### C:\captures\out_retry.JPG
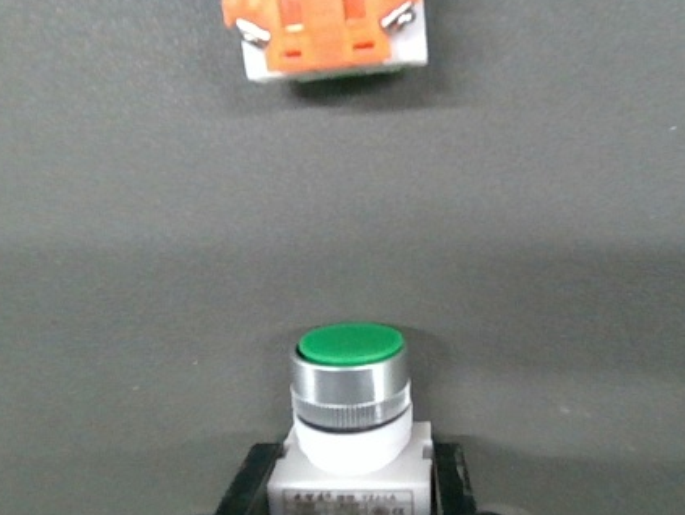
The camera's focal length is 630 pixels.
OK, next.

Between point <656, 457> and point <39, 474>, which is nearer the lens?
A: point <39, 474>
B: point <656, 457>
B
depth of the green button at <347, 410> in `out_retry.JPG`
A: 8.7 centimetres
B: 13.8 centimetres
B
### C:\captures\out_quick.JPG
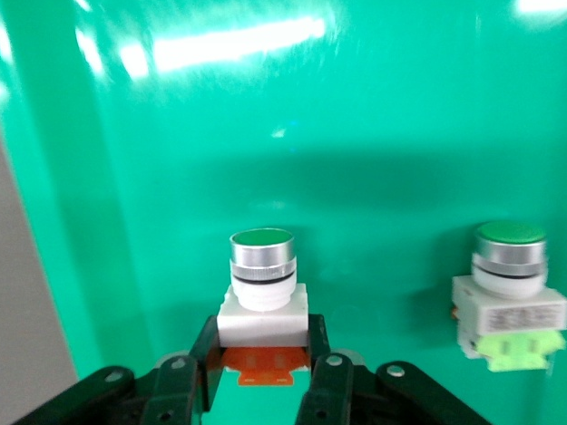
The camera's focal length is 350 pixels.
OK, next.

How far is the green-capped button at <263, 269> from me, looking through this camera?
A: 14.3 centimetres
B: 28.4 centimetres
A
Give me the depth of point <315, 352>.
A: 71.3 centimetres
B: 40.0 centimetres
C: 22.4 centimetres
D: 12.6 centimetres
D
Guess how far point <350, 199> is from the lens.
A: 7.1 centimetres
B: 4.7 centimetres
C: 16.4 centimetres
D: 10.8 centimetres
C
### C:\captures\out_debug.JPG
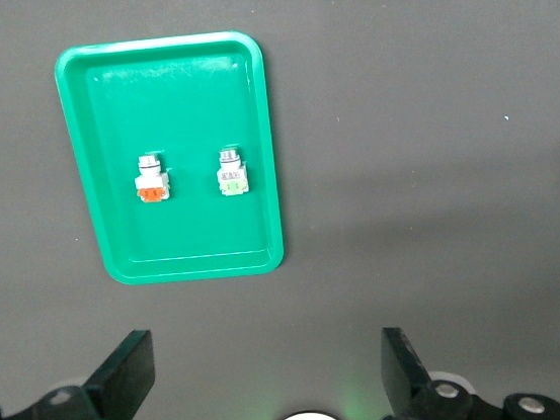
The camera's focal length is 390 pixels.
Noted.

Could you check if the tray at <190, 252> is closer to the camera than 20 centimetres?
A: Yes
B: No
B
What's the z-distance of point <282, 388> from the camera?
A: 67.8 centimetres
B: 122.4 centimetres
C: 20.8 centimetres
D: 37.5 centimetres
A
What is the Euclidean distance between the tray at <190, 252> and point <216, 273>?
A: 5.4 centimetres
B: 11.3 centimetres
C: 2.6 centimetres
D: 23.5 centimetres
A
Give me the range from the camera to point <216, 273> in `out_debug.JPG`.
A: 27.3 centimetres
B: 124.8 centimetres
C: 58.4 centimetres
C
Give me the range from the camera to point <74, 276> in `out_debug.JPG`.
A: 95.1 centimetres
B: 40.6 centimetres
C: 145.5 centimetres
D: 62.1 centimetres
D
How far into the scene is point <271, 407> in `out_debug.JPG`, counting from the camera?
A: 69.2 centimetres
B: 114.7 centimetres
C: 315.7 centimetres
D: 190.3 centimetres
A
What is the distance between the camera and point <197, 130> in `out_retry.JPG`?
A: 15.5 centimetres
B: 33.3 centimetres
A
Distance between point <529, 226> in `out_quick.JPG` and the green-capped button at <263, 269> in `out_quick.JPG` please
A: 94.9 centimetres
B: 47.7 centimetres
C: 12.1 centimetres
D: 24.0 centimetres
C
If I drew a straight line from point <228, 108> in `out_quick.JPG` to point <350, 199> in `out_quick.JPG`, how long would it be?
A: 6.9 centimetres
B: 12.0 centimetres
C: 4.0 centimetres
A
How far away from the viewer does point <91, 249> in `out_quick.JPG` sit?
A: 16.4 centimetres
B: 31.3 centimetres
A
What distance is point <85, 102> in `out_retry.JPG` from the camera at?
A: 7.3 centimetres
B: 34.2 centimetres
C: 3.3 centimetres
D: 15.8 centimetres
D
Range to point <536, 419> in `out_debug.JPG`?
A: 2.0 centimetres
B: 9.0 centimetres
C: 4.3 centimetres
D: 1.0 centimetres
B
